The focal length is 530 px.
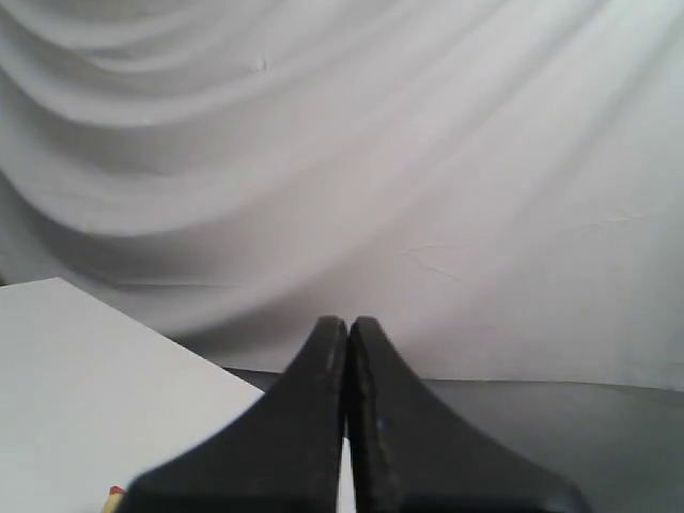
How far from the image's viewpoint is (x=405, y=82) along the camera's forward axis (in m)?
0.838

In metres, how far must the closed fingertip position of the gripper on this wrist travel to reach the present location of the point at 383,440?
0.053

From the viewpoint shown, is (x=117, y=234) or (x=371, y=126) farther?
(x=117, y=234)

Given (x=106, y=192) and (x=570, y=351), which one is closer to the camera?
(x=570, y=351)

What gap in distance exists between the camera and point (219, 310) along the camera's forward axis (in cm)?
103.0

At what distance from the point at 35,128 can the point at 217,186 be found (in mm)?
450

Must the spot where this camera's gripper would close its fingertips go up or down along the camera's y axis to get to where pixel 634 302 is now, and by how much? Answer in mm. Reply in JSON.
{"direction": "down", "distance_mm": 60}

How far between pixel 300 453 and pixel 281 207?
88.8 cm

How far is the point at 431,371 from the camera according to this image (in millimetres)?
886

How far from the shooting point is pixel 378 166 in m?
0.870

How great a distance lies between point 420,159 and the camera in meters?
0.844

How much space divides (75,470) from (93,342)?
298mm

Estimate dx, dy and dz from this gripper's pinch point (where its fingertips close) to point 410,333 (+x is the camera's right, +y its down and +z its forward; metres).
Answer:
(0.118, 0.134, 0.774)

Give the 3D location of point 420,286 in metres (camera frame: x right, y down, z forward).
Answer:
(0.133, 0.086, 0.877)

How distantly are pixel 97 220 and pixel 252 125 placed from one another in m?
0.409

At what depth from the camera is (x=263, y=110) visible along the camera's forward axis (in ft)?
2.997

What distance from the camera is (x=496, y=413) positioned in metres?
0.847

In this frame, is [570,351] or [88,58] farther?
[88,58]

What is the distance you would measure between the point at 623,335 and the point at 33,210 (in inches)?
45.78

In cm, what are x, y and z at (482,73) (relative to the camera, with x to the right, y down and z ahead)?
(21.2, -24.3, 79.3)

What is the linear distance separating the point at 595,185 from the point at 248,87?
1.883 feet

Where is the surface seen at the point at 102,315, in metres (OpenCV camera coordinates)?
(-0.428, 0.144, 0.951)

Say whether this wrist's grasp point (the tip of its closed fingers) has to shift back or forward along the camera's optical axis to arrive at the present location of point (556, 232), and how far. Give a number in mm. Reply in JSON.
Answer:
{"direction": "forward", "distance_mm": 660}

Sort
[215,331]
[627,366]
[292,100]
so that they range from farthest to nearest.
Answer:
1. [215,331]
2. [292,100]
3. [627,366]

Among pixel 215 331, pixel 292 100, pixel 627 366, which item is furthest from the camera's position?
pixel 215 331

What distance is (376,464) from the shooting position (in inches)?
2.47

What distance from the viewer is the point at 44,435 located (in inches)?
24.99
